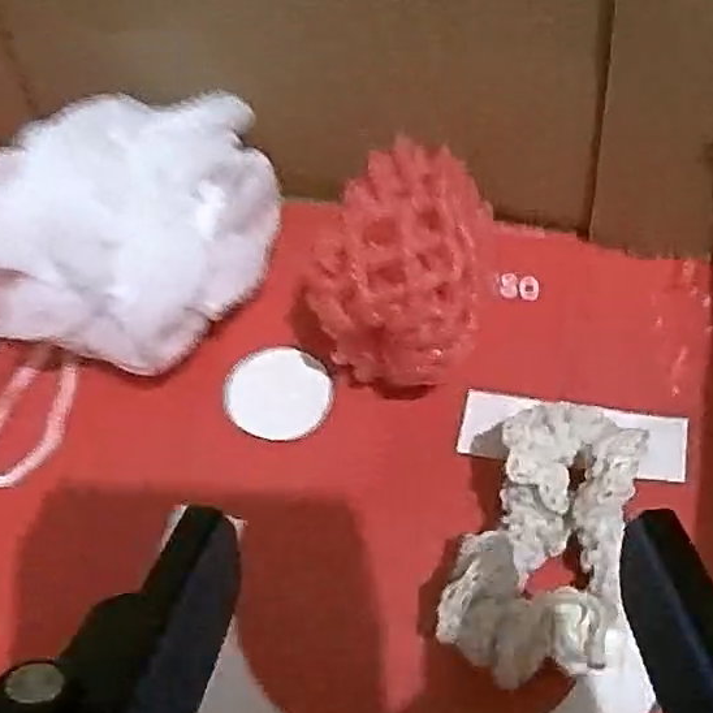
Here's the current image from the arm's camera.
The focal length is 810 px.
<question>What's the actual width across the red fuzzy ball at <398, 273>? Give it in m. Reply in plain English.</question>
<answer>0.044 m or so.</answer>
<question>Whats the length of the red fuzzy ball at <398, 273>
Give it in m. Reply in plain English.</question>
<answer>About 0.070 m, I think.</answer>
